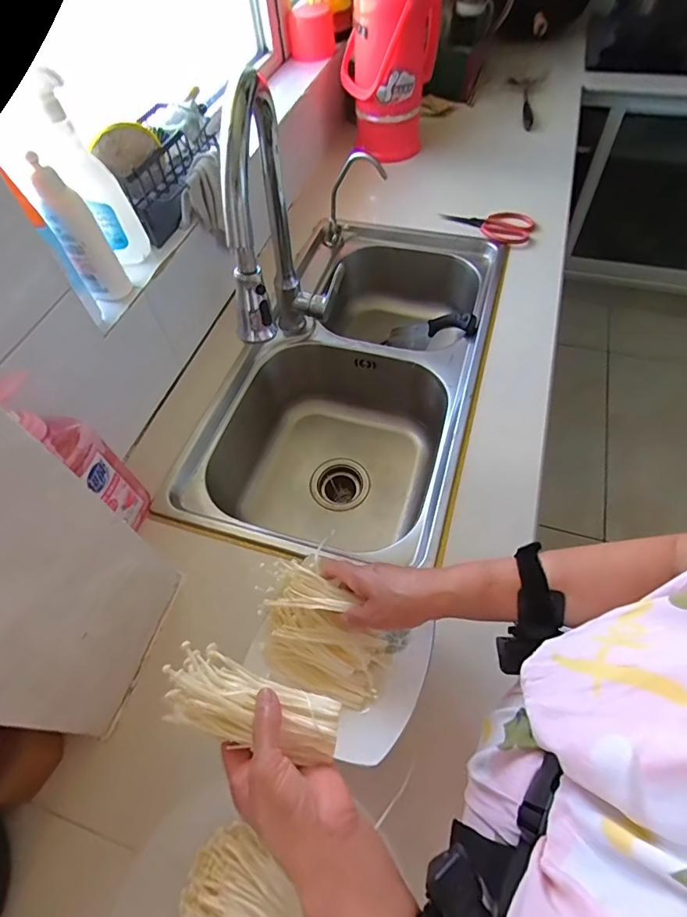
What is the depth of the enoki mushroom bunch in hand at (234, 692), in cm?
38.9
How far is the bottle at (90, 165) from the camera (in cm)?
63.0
